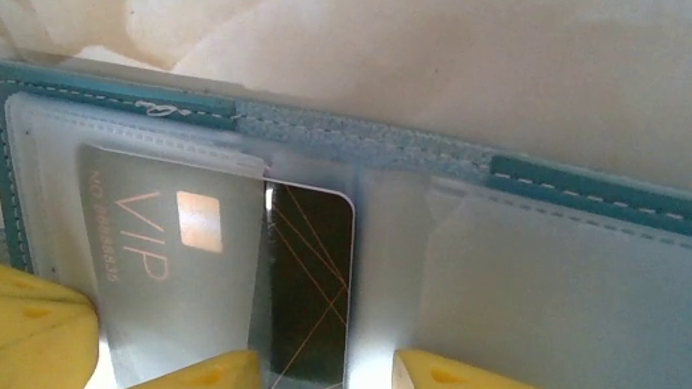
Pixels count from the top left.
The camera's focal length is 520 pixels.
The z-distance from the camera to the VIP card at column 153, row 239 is 10.3 cm.
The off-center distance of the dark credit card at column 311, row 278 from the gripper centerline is 0.3 cm left.
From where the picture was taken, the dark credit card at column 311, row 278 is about 9.4 cm away.
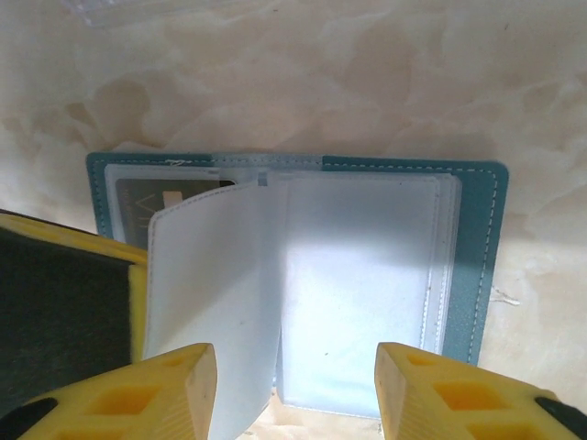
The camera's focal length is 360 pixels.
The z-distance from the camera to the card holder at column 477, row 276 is 12.9 cm.
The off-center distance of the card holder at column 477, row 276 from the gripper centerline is 6.5 cm right.
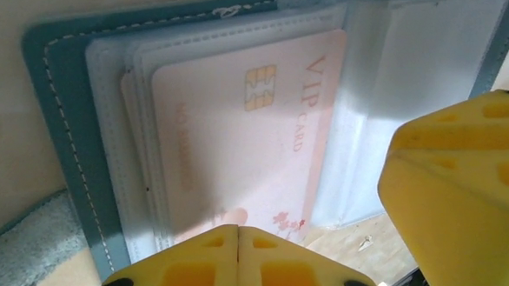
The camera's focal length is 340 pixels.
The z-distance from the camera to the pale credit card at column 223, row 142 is 8.7 cm.
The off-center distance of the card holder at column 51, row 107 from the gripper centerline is 3.8 cm left.
